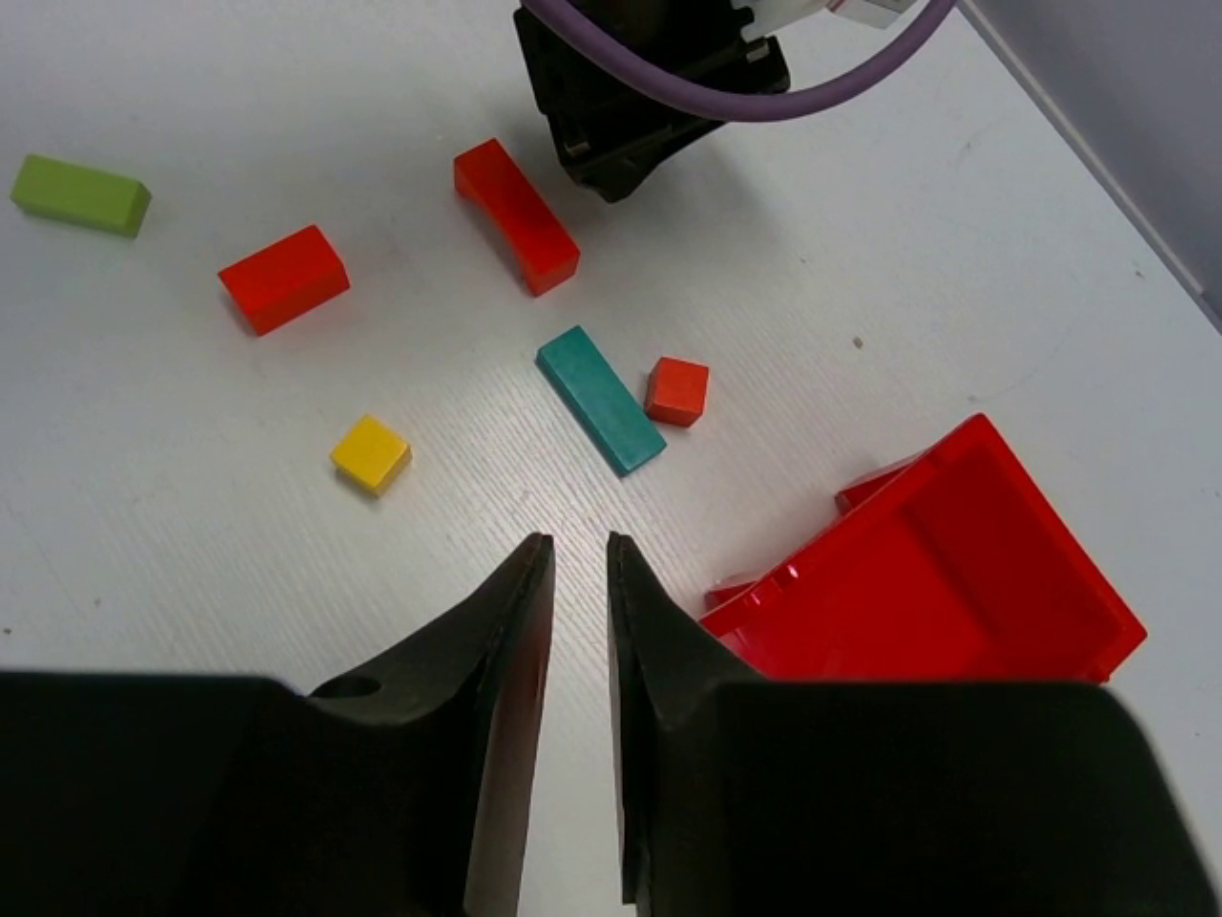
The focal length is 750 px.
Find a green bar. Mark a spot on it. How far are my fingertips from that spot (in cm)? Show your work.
Where the fingertips would meet: pixel (579, 553), depth ≈ 14.9 cm
Green bar: pixel (52, 190), depth ≈ 34.0 cm
Ahead = object depth - fingertip depth = 34.0 - 14.9 = 19.1 cm
Right of the fingertips ≈ -25.1 cm
Down from the fingertips ≈ -14.5 cm
Total distance = √(ahead² + right² + down²) = √(19.1² + (-25.1)² + (-14.5)²) = 34.7 cm
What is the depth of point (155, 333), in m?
0.345
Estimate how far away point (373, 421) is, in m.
0.332
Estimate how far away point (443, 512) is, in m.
0.351
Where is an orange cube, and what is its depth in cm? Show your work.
Pixel: (676, 381)
Edge pixels: (672, 422), (682, 362)
Apparent size = √((682 - 672)² + (422 - 362)²) = 61 px
True size ≈ 3.0 cm
Distance from the camera = focal length × true size / apparent size = 750 × 3.0 / 61 = 36.9 cm
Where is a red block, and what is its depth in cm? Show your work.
Pixel: (489, 180)
Edge pixels: (467, 151), (562, 281)
Apparent size = √((562 - 467)² + (281 - 151)²) = 161 px
True size ≈ 7.9 cm
Distance from the camera = focal length × true size / apparent size = 750 × 7.9 / 161 = 36.8 cm
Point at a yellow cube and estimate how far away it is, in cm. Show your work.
Pixel: (371, 453)
Edge pixels: (348, 434), (396, 476)
Apparent size = √((396 - 348)² + (476 - 434)²) = 64 px
True size ≈ 2.7 cm
Distance from the camera = focal length × true size / apparent size = 750 × 2.7 / 64 = 31.6 cm
